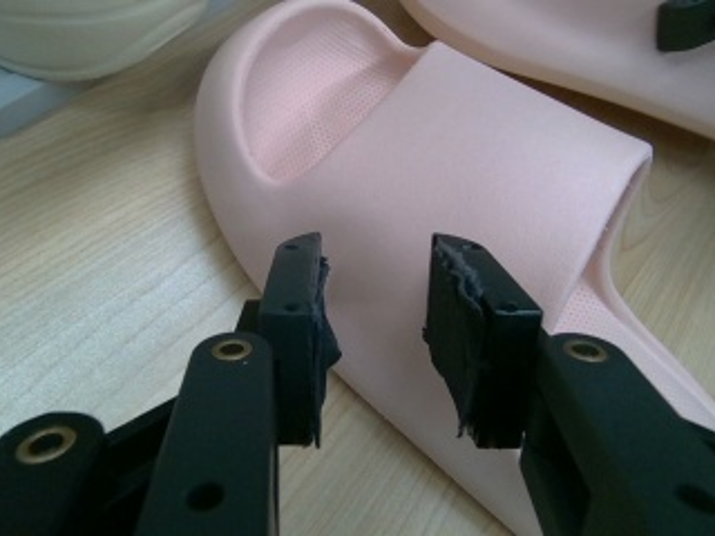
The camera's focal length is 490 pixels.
real distance the surface at (92, 219) to the surface at (307, 34) - 9.7 centimeters
real distance the surface at (557, 353) to the surface at (689, 358) - 20.2 centimeters
real distance the surface at (157, 371) to the surface at (273, 173) - 7.4 centimeters
the surface at (157, 371) camera distance - 14.4 centimeters
the surface at (689, 358) observed depth - 23.2 centimeters
the surface at (157, 387) depth from viewpoint - 14.3 centimeters
